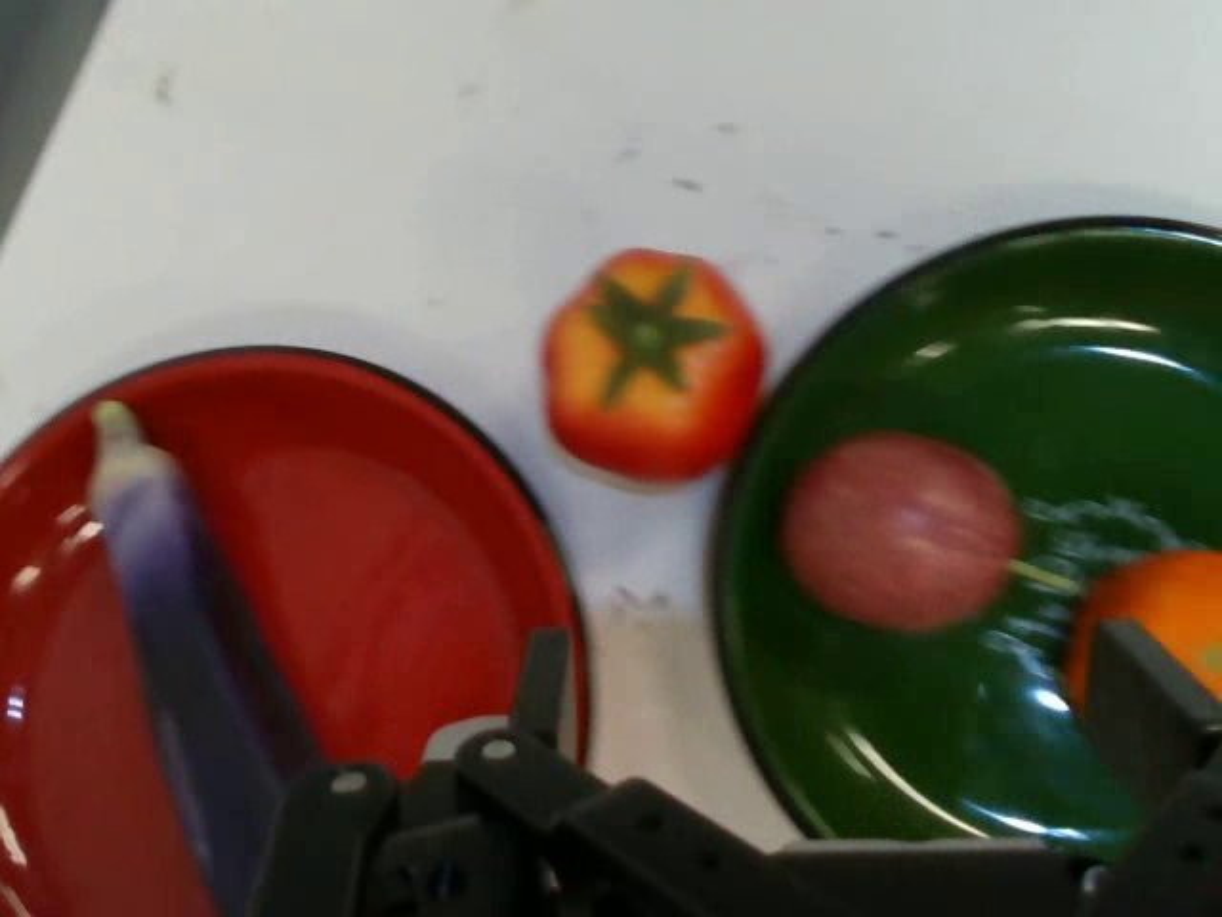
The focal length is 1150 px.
**Does the tomato stretch wider than 2 inches?**
yes

**Give an estimate of the distance between the eggplant at 170,631 and the green plate at 898,765.**
9.3 inches

**If you stretched a string from the tomato at 653,363 straight to the red plate at 382,556, how long would it be?**
5.0 inches

**Give the depth of the tomato relative to the camera.**
13.6 inches

**distance camera the green plate at 898,765**
14.3 inches

